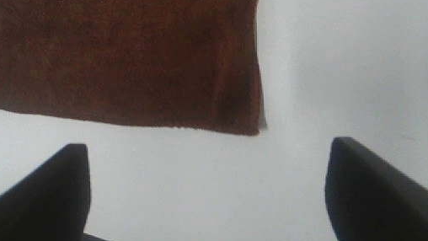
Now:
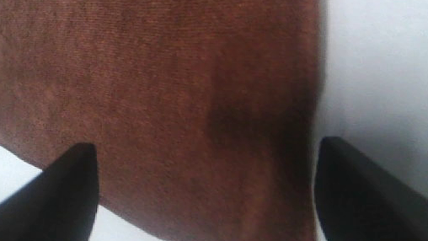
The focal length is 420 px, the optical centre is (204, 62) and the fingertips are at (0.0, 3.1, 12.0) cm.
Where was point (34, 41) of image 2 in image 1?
[37, 5]
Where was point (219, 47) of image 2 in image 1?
out of view
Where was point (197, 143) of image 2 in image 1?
[180, 46]
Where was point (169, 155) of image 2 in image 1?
[159, 62]
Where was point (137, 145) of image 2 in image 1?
[133, 63]
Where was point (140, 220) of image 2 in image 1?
[134, 120]
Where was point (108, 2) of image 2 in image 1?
out of view
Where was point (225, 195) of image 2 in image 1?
[201, 75]
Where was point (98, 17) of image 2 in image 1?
out of view
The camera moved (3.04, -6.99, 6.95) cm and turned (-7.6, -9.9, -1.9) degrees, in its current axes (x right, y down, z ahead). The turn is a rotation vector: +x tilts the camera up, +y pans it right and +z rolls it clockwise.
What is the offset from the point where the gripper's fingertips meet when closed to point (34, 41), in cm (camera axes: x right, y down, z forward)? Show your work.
In image 1: (37, 5)
Lens distortion: small
With the camera's turn undone = (37, 5) rotated by (7.6, 9.9, 1.9) degrees = (116, -53)
Shift in y = -53 - 41 = -94 px
Pixels from centre = -53 - 62 = -115 px
Depth = (focal length × move down - pixels from centre × move ahead) / shift = (420 × (-6.99) - (-115) × 6.95) / (-94) = (-2935.8 - (-799.25)) / (-94) = -2136.55 / (-94) = 22.7 cm
Right of the camera = (x - centre x) × depth / focal length = (34 - 204) × 22.7 / 420 = -9.2 cm
Down from the camera = (y - centre y) × depth / focal length = (41 - 62) × 22.7 / 420 = -1.1 cm
Offset = (right, down, depth) - fingertips = (-9.2, -1.1, 22.7) - (0.0, 3.1, 12.0) = (-9.2, -4.2, 10.7) cm
Between the fingers? no
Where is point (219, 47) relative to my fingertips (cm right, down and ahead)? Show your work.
In image 1: out of view, so can't triangulate
Depth ≈ 14.5 cm
Right of the camera = (x - centre x) × depth / focal length = (219 - 204) × 14.5 / 420 = 0.5 cm
Down from the camera = (y - centre y) × depth / focal length = (47 - 62) × 14.5 / 420 = -0.5 cm
Offset = (right, down, depth) - fingertips = (0.5, -0.5, 14.5) - (0.0, 3.1, 12.0) = (0.5, -3.6, 2.5) cm
Between the fingers? no
